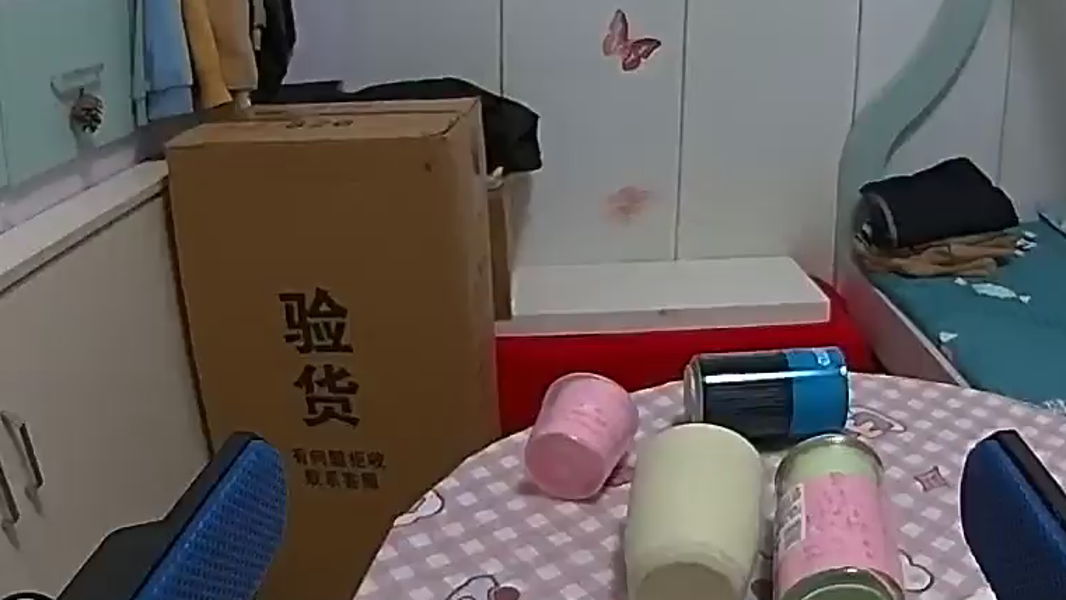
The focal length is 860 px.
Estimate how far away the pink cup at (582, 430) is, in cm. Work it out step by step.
Physical size ≈ 8.8 cm
Edges: (550, 495), (608, 379)
Size in the image = √((608 − 550)² + (495 − 379)²) = 130 px
Distance from the camera = focal length × physical size ÷ size in the image = 860 × 8.8 ÷ 130 = 58.2 cm
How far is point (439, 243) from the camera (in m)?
1.165
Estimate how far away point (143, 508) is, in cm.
100.1
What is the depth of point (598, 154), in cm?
189.2
